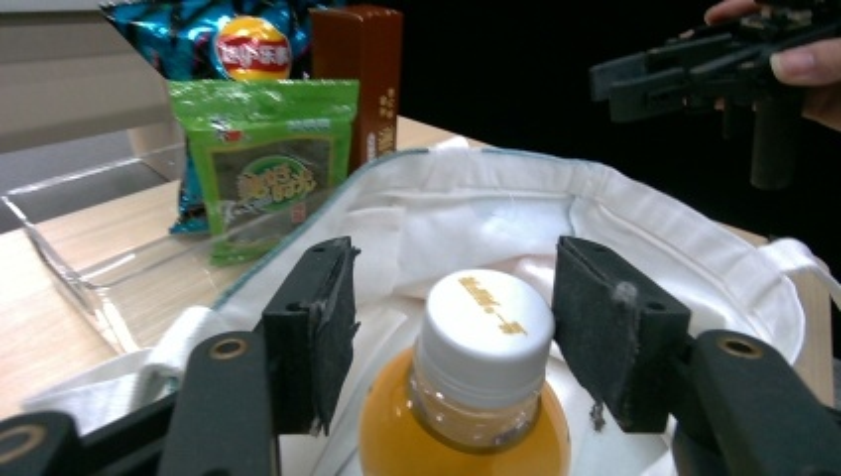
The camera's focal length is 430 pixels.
- Imagine walking toward the camera from a point far beyond both objects along its line of sight. Which would you reach first, the green seaweed snack packet at (x=266, y=127) or the white cap at (x=488, y=322)?
- the green seaweed snack packet
- Would a rightward swipe starting at the green seaweed snack packet at (x=266, y=127), as seen by the camera, head toward the white cap at (x=488, y=322)?
- yes
- Copying the photo's arrangement of the white cap at (x=488, y=322) and the green seaweed snack packet at (x=266, y=127) onto a shelf, which side would the green seaweed snack packet at (x=266, y=127) occupy, right or left?
- left
- If the green seaweed snack packet at (x=266, y=127) and the white cap at (x=488, y=322) were lined up directly in front of the lens without changing how far each is from it, which would be at least partly hidden, the white cap at (x=488, y=322) or the green seaweed snack packet at (x=266, y=127)?
- the green seaweed snack packet
- Looking from the bottom of the picture upward, is the white cap at (x=488, y=322) seen earlier than the green seaweed snack packet at (x=266, y=127)?
- yes
